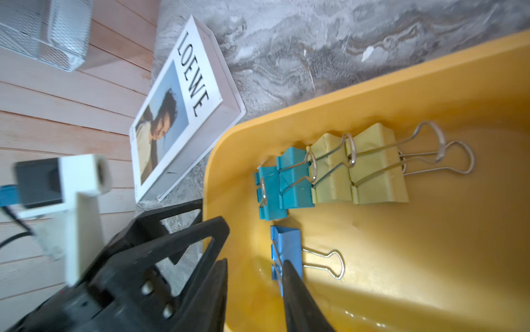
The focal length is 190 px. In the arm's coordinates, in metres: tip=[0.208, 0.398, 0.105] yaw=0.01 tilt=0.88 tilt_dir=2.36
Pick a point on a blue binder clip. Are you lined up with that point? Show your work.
Blue binder clip: at (286, 244)
Going straight down, the gripper lands at: (323, 234)
Gap right in the picture ~ -0.027 m
Gap up in the picture ~ -0.009 m
Picture right, in the arm's axes = (cos(yaw), sin(yaw)) = (cos(0.01), sin(0.01)) = (1.000, 0.010)
Picture up, in the arm's axes = (-sin(yaw), cos(yaw)) = (-0.010, 1.000)
Move = gap right * picture right + gap up * picture up = -0.027 * (1.000, 0.010) + (-0.009) * (-0.010, 1.000) = (-0.027, -0.009) m
Goal = tip + move = (0.208, 0.398) + (-0.027, -0.009) = (0.181, 0.389) m
Length of the move = sqrt((-0.027)**2 + (-0.009)**2) = 0.028 m
Lined up (within 0.02 m)? 0.028 >= 0.02, so no
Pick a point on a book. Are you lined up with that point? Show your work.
Book: at (177, 114)
Going straight down, the gripper lands at: (323, 234)
Gap right in the picture ~ -0.196 m
Gap up in the picture ~ 0.138 m
Picture right, in the arm's axes = (cos(yaw), sin(yaw)) = (cos(0.01), sin(0.01)) = (1.000, 0.010)
Picture up, in the arm's axes = (-sin(yaw), cos(yaw)) = (-0.010, 1.000)
Move = gap right * picture right + gap up * picture up = -0.196 * (1.000, 0.010) + 0.138 * (-0.010, 1.000) = (-0.197, 0.136) m
Goal = tip + move = (0.208, 0.398) + (-0.197, 0.136) = (0.011, 0.534) m
Length of the move = sqrt((-0.197)**2 + 0.136**2) = 0.239 m
Lined up (within 0.02 m)? 0.239 >= 0.02, so no
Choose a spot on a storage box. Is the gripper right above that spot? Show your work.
Storage box: at (402, 86)
Going straight down, the gripper lands at: (323, 234)
Gap right in the picture ~ 0.064 m
Gap up in the picture ~ 0.087 m
Picture right, in the arm's axes = (cos(yaw), sin(yaw)) = (cos(0.01), sin(0.01)) = (1.000, 0.010)
Picture up, in the arm's axes = (-sin(yaw), cos(yaw)) = (-0.010, 1.000)
Move = gap right * picture right + gap up * picture up = 0.064 * (1.000, 0.010) + 0.087 * (-0.010, 1.000) = (0.063, 0.088) m
Goal = tip + move = (0.208, 0.398) + (0.063, 0.088) = (0.271, 0.486) m
Length of the move = sqrt(0.063**2 + 0.088**2) = 0.108 m
Lined up (within 0.02 m)? 0.108 >= 0.02, so no
